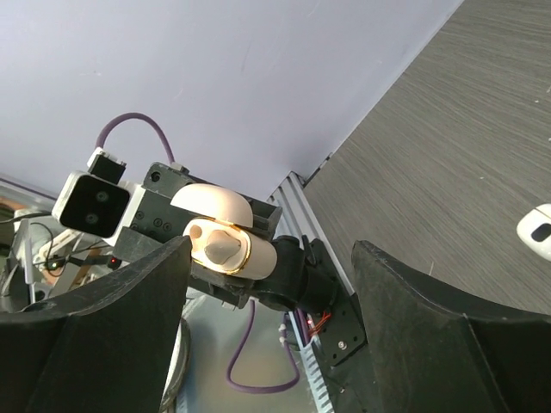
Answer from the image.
Compared with the fingertips, the earbud at pixel 535,227 sits off to the side by 24 centimeters to the right.
In camera coordinates, the earbud at pixel 535,227 has a depth of 31 centimeters.
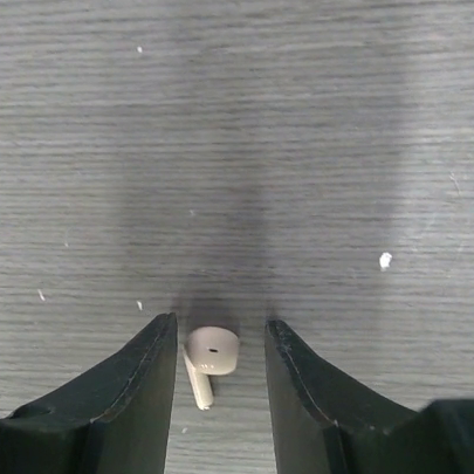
In camera coordinates, the small white stemmed plastic earbud at pixel 211,348 has a depth of 15 centimeters.
